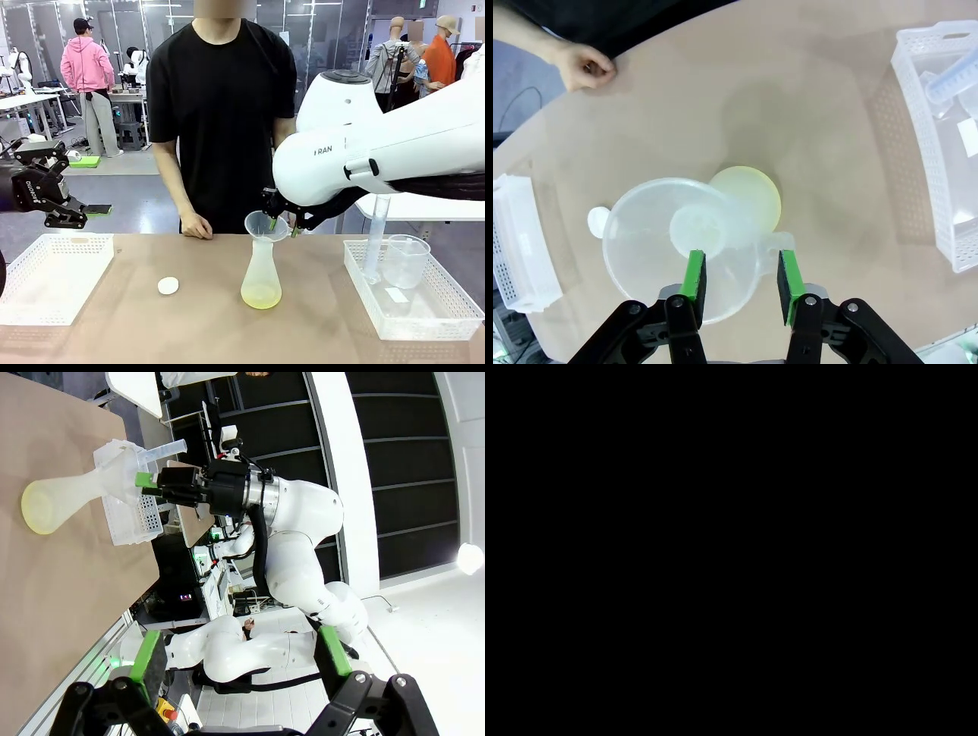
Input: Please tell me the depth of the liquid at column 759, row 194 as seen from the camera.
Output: 326 millimetres or so.
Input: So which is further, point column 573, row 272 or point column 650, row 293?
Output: That would be point column 573, row 272.
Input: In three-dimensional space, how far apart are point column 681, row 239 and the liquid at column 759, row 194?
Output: roughly 150 millimetres
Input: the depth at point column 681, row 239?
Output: I'd estimate 194 millimetres.
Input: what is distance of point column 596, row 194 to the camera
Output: It's about 430 millimetres away.
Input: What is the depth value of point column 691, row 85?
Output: The depth is 371 millimetres.
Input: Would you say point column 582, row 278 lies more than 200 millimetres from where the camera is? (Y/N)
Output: Y
